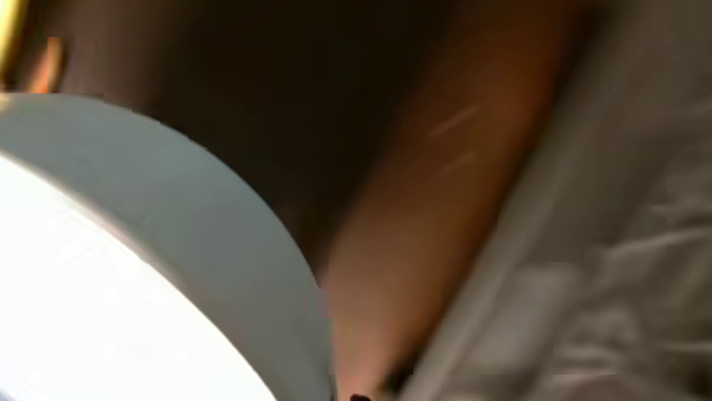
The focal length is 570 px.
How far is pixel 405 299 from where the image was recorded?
0.199 metres

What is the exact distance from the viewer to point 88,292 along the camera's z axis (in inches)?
4.44

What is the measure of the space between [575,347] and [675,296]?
0.036 m

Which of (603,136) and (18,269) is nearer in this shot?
(18,269)

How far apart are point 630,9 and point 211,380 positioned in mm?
162

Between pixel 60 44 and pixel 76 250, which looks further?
pixel 60 44

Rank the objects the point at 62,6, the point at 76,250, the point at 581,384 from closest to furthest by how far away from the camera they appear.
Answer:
the point at 76,250, the point at 62,6, the point at 581,384

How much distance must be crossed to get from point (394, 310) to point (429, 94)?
0.244 ft

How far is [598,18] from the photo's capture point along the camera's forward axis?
18.2 cm

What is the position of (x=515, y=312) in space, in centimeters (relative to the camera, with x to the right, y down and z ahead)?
(5.5, 3.9, 19.8)

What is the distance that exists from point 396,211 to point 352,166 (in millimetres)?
21

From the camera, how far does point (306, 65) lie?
18.5 centimetres

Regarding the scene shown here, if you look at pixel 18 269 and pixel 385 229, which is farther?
pixel 385 229

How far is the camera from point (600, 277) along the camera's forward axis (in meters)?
0.194

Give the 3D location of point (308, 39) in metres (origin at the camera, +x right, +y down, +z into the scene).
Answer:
(-0.015, -0.051, 0.183)

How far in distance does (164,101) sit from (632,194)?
156mm

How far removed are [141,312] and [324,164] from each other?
91mm

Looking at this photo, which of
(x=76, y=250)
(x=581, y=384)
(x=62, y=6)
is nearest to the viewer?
(x=76, y=250)

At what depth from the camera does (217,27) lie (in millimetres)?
182

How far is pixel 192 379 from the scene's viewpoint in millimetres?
118

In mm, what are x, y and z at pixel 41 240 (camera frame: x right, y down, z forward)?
(-61, 8, 107)

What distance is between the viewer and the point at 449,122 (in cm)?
18.9

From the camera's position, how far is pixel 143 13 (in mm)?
181
